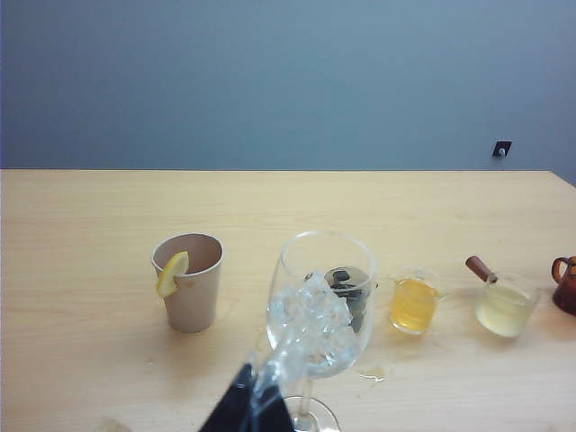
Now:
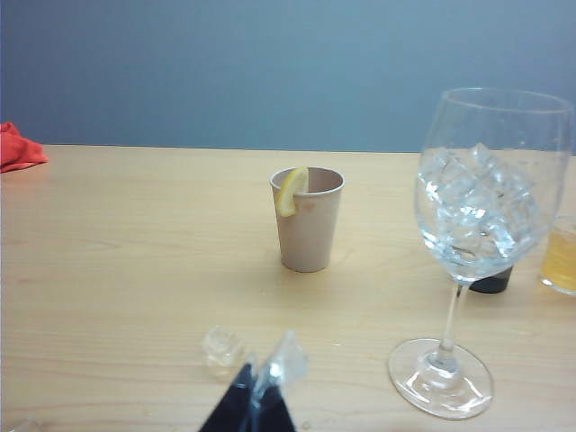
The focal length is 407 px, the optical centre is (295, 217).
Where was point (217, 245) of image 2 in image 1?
[103, 307]
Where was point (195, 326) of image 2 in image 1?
[82, 411]
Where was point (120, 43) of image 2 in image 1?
out of view
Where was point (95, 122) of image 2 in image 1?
out of view
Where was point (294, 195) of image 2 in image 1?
[175, 277]
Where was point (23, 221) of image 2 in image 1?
out of view
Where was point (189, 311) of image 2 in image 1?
[75, 394]
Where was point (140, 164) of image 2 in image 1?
[16, 199]
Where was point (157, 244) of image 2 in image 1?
[39, 311]
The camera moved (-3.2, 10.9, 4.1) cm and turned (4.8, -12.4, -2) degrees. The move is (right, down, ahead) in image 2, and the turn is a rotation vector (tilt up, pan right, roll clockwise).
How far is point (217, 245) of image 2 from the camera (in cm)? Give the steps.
Same point in image 1: (103, 307)
Lens distortion: small
With the camera's turn undone = (103, 307) rotated by (-4.8, 12.4, 2) degrees = (196, 331)
Disparity in y = 331 − 245 = 86 px
Pixels from centre = 331 − 217 = 114 px
Depth = (focal length × move down − pixels from centre × move ahead) / disparity = (407 × 10.9 − 114 × 4.1) / 86 = (4436.3 − 467.4) / 86 = 3968.9 / 86 = 46.1 cm
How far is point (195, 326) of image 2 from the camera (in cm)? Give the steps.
Same point in image 1: (82, 411)
Lens distortion: small
With the camera's turn undone = (82, 411) rotated by (-4.8, 12.4, 2) degrees = (171, 430)
Disparity in y = 430 − 326 = 104 px
Pixels from centre = 430 − 217 = 213 px
Depth = (focal length × move down − pixels from centre × move ahead) / disparity = (407 × 10.9 − 213 × 4.1) / 104 = (4436.3 − 873.3) / 104 = 3563 / 104 = 34.3 cm
